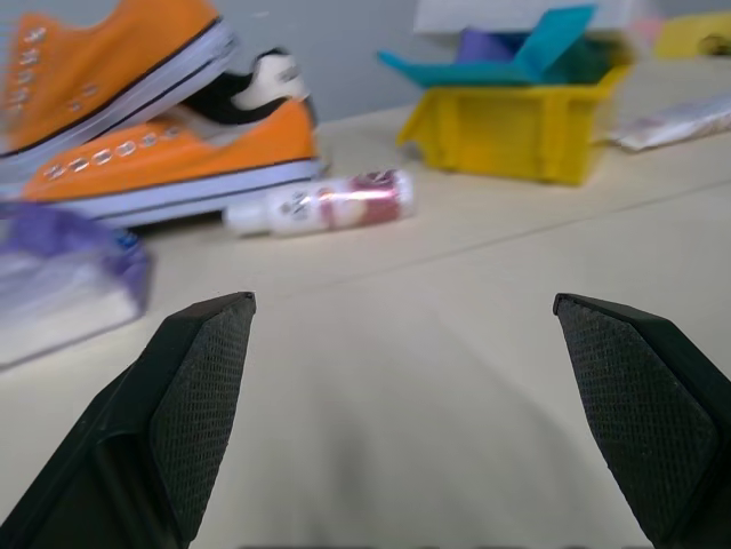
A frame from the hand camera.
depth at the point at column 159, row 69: 327 millimeters
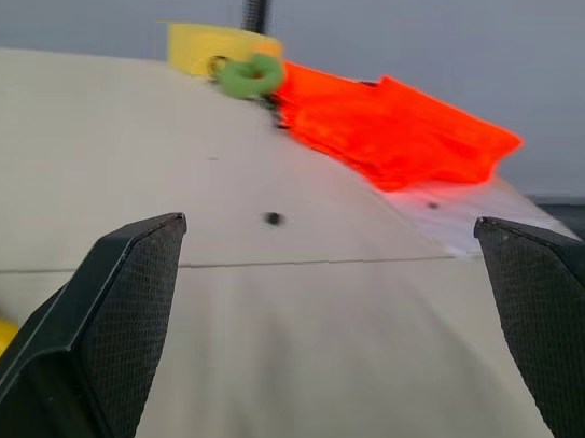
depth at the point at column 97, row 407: 61 millimeters
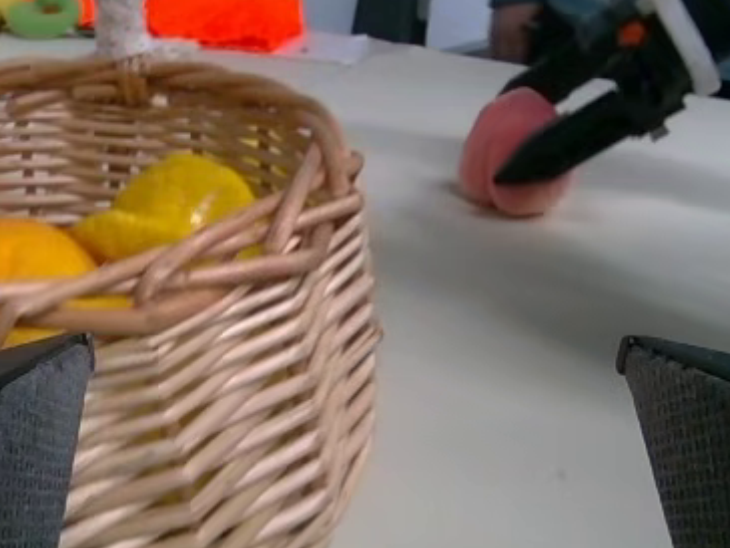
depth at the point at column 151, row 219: 249 millimeters
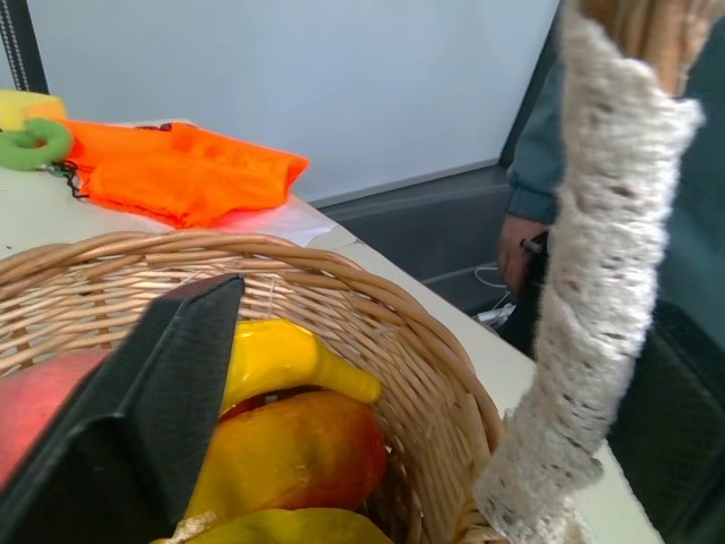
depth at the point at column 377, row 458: 200 millimeters
